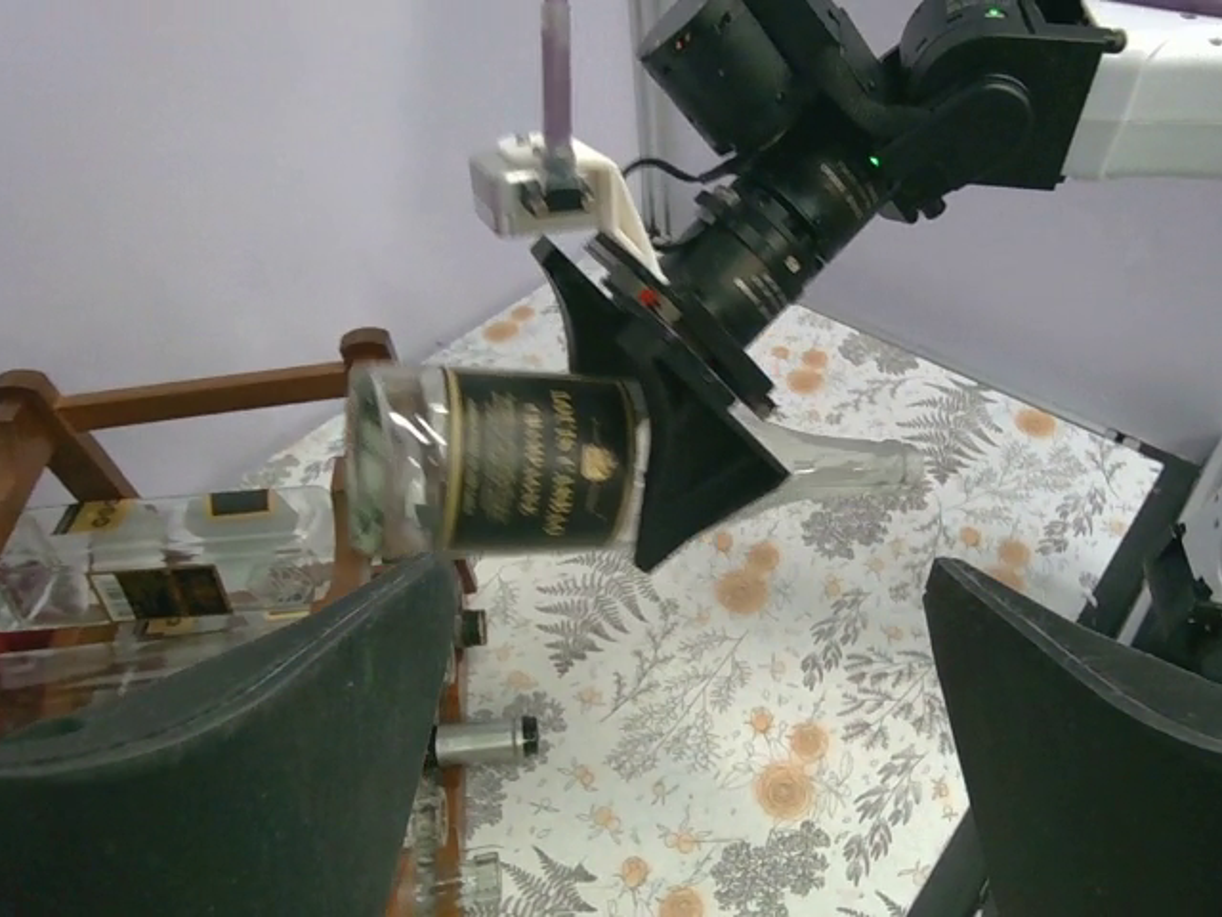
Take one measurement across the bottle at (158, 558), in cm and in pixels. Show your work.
Physical size ≈ 7.4 cm
Edges: (154, 499), (163, 617)
Size in the image = √((163 - 154)² + (617 - 499)²) = 118 px
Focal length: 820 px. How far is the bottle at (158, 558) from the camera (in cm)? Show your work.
Depth = focal length · physical size / size in the image = 820 · 7.4 / 118 = 51.4 cm
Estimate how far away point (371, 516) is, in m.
0.315
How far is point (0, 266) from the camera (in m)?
0.577
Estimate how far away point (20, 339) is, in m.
0.606
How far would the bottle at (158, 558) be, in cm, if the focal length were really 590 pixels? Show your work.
Depth = focal length · physical size / size in the image = 590 · 7.4 / 118 = 37.0 cm
